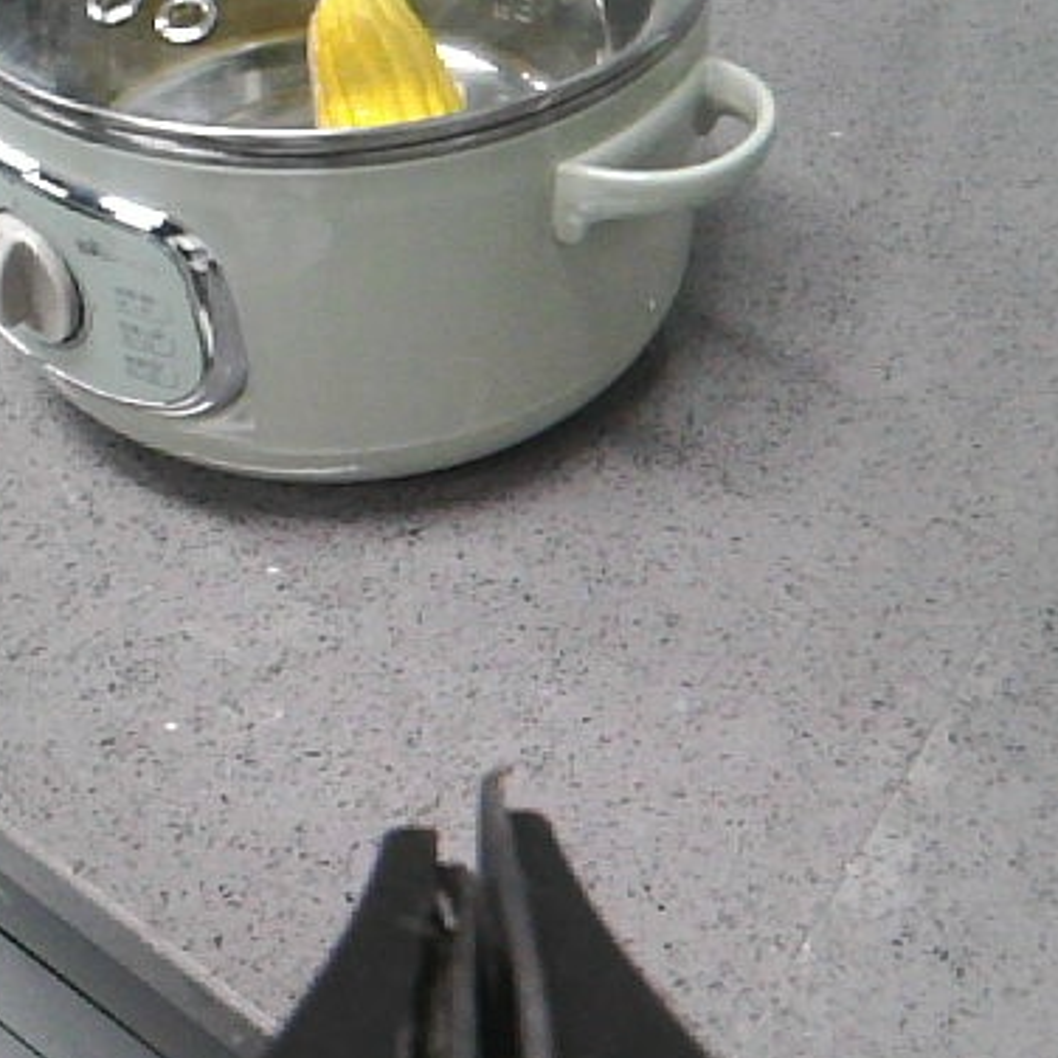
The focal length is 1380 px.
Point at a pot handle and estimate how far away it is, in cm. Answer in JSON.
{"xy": [595, 187], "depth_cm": 36.5}
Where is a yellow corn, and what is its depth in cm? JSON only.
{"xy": [381, 74], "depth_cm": 44.9}
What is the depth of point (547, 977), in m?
0.09
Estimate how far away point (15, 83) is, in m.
0.37
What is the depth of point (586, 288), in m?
0.41
